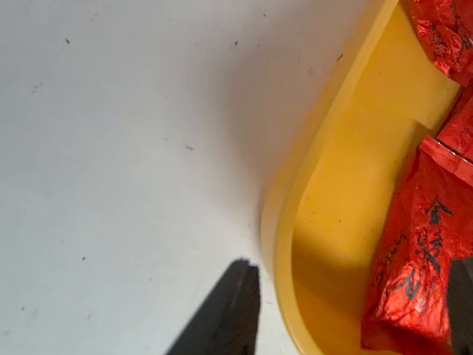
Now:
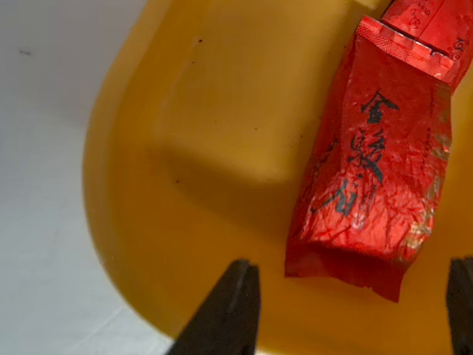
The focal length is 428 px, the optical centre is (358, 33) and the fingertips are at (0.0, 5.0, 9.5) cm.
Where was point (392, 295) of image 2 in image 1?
out of view
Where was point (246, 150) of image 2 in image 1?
[332, 238]
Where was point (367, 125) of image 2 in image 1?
[429, 225]
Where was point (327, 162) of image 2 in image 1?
[397, 253]
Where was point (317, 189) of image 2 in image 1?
[390, 275]
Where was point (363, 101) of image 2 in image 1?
[426, 205]
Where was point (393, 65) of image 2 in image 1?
[446, 177]
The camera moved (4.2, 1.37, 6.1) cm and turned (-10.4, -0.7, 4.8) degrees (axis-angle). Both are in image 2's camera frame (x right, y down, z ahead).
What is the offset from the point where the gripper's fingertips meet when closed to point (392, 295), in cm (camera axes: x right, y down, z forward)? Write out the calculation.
In image 1: out of view, so can't triangulate
Depth ≈ 16.6 cm
Right of the camera ≈ 1.3 cm
Down from the camera ≈ 9.5 cm
Offset = (right, down, depth) - fingertips = (1.3, 9.5, 16.6) - (0.0, 5.0, 9.5) = (1.3, 4.5, 7.1) cm
Between the fingers? no
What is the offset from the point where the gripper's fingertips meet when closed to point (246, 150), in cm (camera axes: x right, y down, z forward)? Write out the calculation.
In image 1: (332, 238)
Lens distortion: small
Corrected for the turn = (332, 238) rotated by (10.4, 0.7, -4.8) degrees = (352, 150)
Disparity in x = 352 - 246 = 106 px
Pixels from centre = 352 - 358 = -6 px
Depth = (focal length · move right - pixels from centre · move ahead) / disparity = (428 · 4.2 - (-6) · 6.1) / 106 = (1797.6 - (-36.6)) / 106 = 1834.2 / 106 = 17.3 cm
Right of the camera ≈ -4.6 cm
Down from the camera ≈ 4.5 cm
Offset = (right, down, depth) - fingertips = (-4.6, 4.5, 17.3) - (0.0, 5.0, 9.5) = (-4.6, -0.5, 7.8) cm
Between the fingers? no
